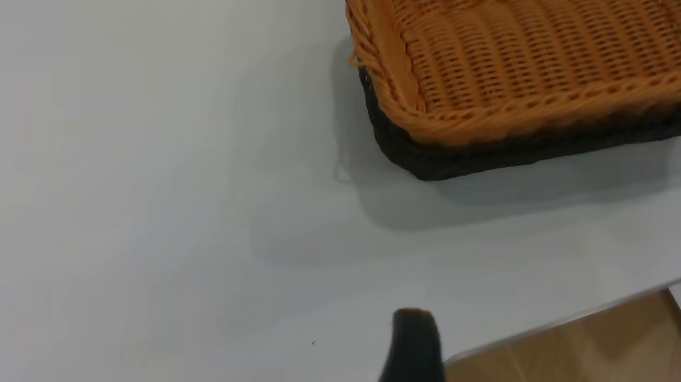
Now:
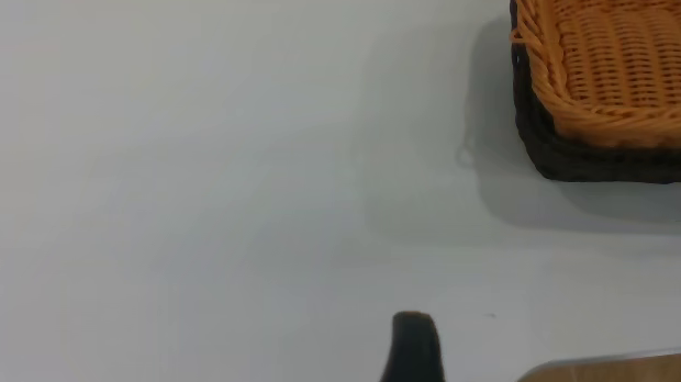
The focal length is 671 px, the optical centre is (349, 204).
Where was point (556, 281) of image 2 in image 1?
[447, 277]
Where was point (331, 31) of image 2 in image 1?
[189, 76]
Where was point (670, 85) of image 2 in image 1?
[513, 73]
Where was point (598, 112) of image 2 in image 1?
[441, 119]
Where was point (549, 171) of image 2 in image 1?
[420, 175]
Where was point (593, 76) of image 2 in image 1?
[442, 78]
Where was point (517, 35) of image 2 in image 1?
[357, 59]
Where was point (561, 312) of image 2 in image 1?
[457, 306]
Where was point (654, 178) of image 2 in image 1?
[515, 163]
